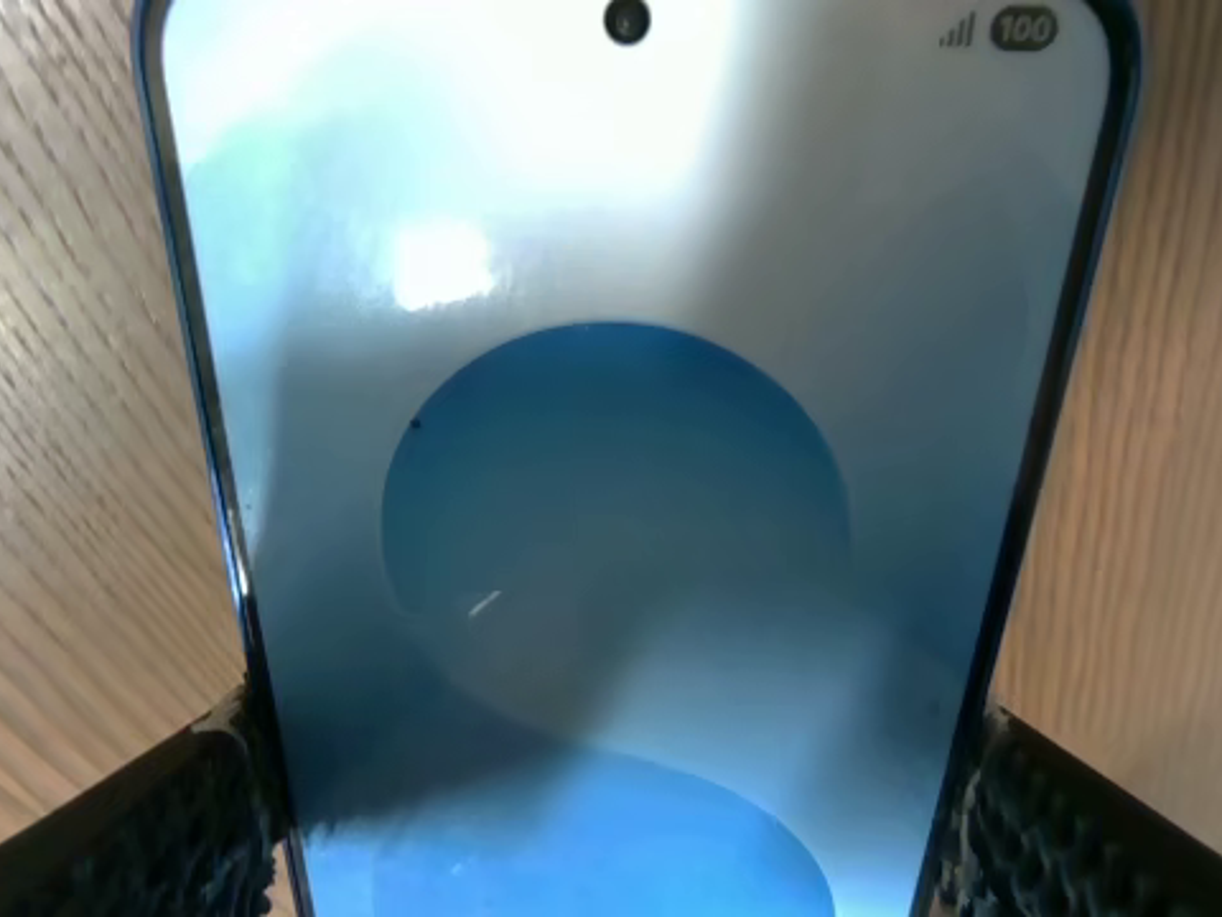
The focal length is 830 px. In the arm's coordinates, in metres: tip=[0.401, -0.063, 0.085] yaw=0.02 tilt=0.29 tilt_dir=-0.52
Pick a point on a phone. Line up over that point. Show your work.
Phone: at (627, 513)
Spot straight below the gripper: (611, 752)
Offset right in the image ≈ 0.002 m
Offset up in the image ≈ 0.034 m
Image right, in the arm's axes = (cos(yaw), sin(yaw)) = (cos(0.02), sin(0.02)) = (1.000, 0.020)
Image up, in the arm's axes = (-sin(yaw), cos(yaw)) = (-0.020, 1.000)
Move = offset right * image right + offset up * image up = 0.002 * (1.000, 0.020) + 0.034 * (-0.020, 1.000) = (0.001, 0.034) m
New position = tip + move = (0.401, -0.063) + (0.001, 0.034) = (0.402, -0.029) m
Length of the move = sqrt(0.001^2 + 0.034^2) = 0.034 m
Already lined up (within 0.02 m)? 0.034 >= 0.02, so no
